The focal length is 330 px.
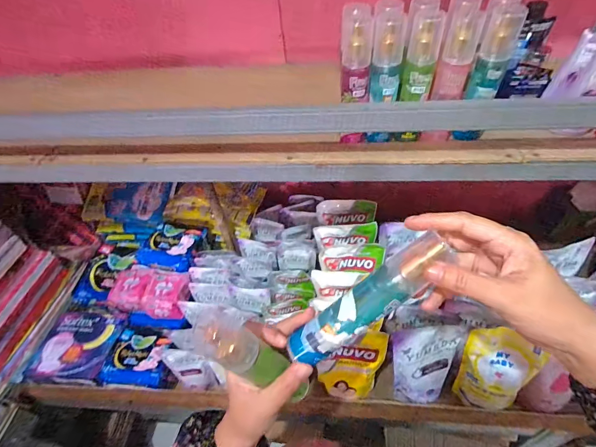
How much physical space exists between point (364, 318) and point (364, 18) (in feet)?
1.06

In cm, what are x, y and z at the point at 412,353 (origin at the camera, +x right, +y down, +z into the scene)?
(18.7, 21.2, 54.2)

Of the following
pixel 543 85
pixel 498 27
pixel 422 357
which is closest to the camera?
pixel 498 27

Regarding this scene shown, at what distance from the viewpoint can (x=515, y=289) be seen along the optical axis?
23.1cm

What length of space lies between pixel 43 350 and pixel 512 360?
87.2cm

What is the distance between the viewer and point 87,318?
726 millimetres

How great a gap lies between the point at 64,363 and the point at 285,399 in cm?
57.5

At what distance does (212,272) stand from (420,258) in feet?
1.73

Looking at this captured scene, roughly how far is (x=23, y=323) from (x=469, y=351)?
2.844ft

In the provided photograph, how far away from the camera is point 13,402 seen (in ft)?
2.24

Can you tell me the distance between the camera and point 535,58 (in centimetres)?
41.5

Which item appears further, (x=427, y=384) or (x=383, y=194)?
(x=383, y=194)

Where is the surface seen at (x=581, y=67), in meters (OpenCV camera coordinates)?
(0.363, -0.199, 0.421)

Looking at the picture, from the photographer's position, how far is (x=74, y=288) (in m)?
0.79

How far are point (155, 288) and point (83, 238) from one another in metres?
0.41

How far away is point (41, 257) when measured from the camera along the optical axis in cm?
75.7

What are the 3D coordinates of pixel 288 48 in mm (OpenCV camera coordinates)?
(-18, -338, 643)

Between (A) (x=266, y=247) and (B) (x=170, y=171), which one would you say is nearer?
(B) (x=170, y=171)

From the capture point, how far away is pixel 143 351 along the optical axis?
67.0 centimetres

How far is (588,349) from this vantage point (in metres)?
0.22

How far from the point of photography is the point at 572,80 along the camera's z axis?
0.44 m

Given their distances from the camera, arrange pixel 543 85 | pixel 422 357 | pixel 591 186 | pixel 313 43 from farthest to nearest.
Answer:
pixel 591 186
pixel 313 43
pixel 422 357
pixel 543 85

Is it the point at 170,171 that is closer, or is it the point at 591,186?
the point at 170,171
